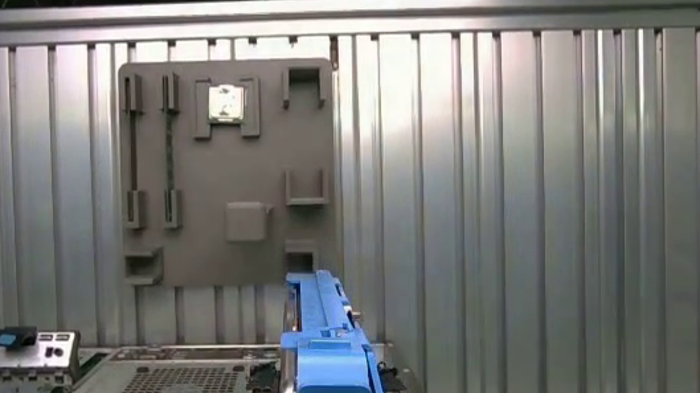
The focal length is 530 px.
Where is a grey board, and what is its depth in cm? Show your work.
Location: (228, 175)
Opposite edges: (224, 59), (231, 285)
Apparent size = √((231 - 224)² + (285 - 59)²) = 226 px
Real size ≈ 21.9 cm
Distance = focal length × real size / apparent size = 530 × 21.9 / 226 = 51.4 cm
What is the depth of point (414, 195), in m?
0.514
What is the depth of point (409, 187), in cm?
51.4
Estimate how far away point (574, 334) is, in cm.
51.4
